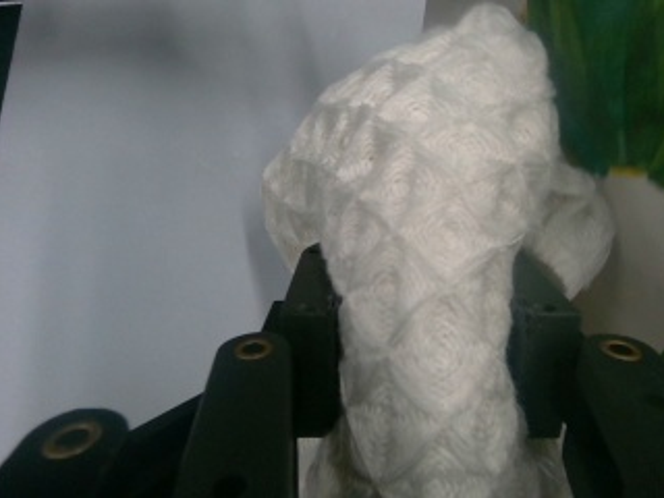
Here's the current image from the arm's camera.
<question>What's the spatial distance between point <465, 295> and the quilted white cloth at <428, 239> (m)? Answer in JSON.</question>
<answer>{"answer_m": 0.010}</answer>
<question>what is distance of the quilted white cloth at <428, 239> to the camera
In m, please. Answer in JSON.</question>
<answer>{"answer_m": 0.069}</answer>
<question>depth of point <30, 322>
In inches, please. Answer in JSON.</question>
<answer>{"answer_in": 5.8}</answer>
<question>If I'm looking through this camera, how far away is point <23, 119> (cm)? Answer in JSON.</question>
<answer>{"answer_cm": 19.1}</answer>
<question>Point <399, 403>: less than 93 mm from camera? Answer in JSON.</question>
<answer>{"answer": true}</answer>
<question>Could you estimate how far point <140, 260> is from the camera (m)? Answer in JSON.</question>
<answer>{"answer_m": 0.156}</answer>
